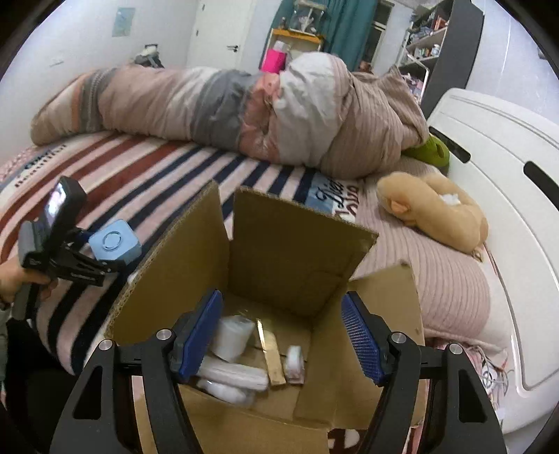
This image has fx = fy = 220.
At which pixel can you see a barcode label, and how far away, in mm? barcode label not visible
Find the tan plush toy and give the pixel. <433, 210>
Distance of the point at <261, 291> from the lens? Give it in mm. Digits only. 273
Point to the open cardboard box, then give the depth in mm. <297, 244>, 204 millimetres
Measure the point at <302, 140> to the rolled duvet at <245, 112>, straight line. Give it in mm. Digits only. 174
